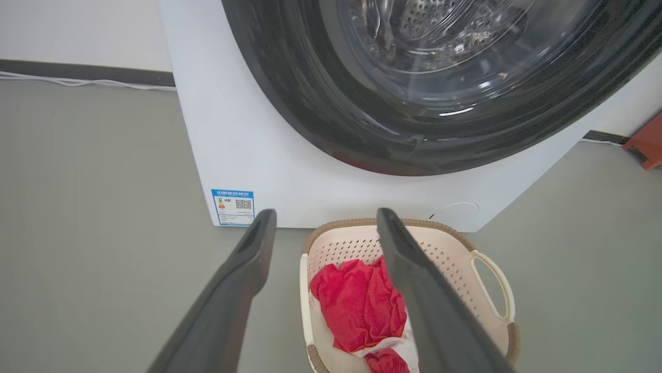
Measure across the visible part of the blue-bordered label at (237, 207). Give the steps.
Real size ≈ 6.8 cm
Opposite edges: (215, 207), (254, 207)
Size in the image = 254 - 215 = 39 px
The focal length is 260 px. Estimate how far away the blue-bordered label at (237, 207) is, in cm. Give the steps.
Distance from the camera = focal length · real size / size in the image = 260 · 6.8 / 39 = 45.3 cm
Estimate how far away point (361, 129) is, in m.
0.318
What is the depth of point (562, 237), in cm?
73.7
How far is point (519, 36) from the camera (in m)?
0.299
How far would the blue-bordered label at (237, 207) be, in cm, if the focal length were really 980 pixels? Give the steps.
Distance from the camera = focal length · real size / size in the image = 980 · 6.8 / 39 = 170.9 cm
